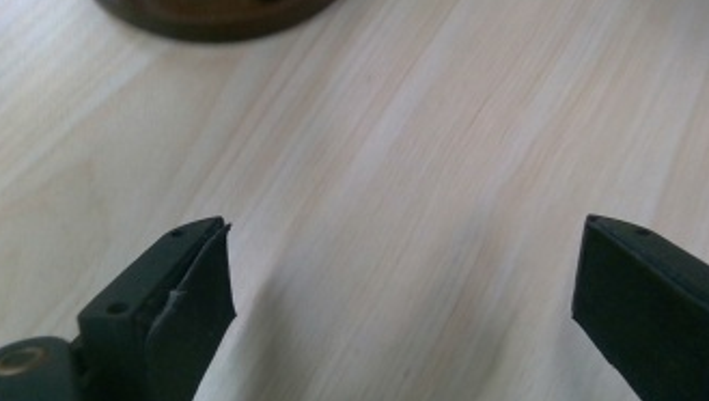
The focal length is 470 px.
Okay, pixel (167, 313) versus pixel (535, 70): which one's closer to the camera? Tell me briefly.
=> It looks like pixel (167, 313) is nearer.
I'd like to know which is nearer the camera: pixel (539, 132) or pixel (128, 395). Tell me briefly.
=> I'd say pixel (128, 395).
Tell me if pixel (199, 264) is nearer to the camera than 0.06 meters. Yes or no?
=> No
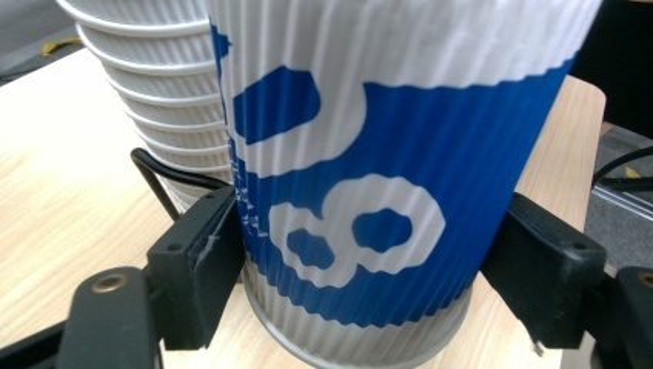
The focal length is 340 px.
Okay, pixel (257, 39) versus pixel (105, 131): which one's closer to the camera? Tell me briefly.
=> It looks like pixel (257, 39) is nearer.
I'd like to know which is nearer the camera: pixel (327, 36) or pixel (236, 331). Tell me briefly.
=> I'd say pixel (327, 36).
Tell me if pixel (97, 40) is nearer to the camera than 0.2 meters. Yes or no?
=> Yes
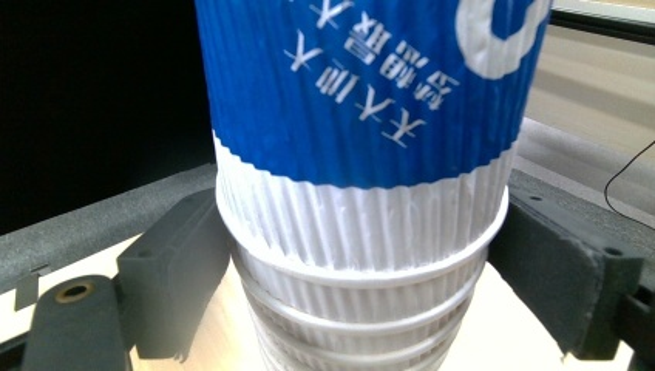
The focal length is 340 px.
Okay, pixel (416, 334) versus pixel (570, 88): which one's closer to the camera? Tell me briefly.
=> It looks like pixel (416, 334) is nearer.
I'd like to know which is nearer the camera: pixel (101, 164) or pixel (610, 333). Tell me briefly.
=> I'd say pixel (610, 333).
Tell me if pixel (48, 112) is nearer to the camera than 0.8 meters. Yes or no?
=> No
